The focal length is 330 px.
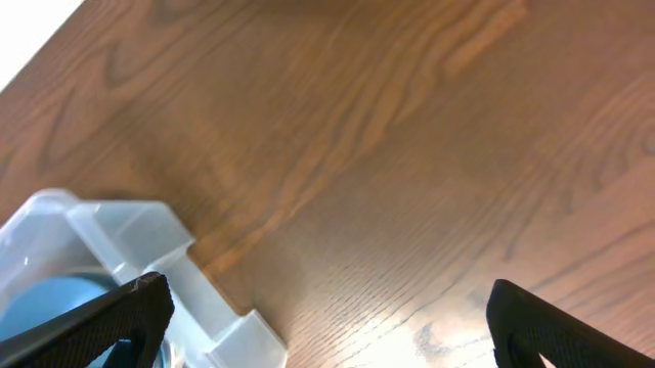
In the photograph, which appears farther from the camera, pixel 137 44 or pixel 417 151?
pixel 137 44

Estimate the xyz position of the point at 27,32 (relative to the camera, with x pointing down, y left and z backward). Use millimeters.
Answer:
(-181, 357, -395)

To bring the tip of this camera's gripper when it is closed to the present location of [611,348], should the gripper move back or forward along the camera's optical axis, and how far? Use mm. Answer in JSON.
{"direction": "back", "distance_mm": 38}

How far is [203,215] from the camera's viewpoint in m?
0.380

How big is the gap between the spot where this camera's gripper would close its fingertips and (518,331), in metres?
0.049

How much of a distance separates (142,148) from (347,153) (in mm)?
240

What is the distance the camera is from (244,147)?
370 mm

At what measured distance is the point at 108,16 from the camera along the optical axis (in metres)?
0.387

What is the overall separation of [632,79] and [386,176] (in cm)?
24.9

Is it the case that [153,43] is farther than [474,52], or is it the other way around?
[153,43]

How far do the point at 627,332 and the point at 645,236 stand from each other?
0.314 feet

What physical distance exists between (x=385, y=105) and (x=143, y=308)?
0.304 m

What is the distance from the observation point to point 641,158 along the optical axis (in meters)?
0.314

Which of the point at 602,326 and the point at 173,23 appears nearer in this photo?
the point at 602,326

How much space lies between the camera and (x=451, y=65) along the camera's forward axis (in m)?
0.335

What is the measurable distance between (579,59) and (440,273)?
25.0cm

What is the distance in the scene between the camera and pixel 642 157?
0.314 meters

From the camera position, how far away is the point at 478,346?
1.123 feet

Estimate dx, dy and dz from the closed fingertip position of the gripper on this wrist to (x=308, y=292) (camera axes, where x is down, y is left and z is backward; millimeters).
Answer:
(87, 17, -271)

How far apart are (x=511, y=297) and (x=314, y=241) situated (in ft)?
0.954

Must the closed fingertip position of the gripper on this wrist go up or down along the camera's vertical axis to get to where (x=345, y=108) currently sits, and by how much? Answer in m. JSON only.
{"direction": "up", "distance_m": 0.113}

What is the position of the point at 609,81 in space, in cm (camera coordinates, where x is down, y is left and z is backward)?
(-9.7, -27.3, -31.5)

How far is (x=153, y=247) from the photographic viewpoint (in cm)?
34.2

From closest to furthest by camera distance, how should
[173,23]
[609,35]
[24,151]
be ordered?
[609,35], [173,23], [24,151]

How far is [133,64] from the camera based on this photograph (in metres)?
0.385

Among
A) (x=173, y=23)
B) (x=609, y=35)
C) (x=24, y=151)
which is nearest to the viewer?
(x=609, y=35)

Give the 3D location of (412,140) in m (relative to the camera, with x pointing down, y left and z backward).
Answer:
(-0.044, -0.091, -0.343)
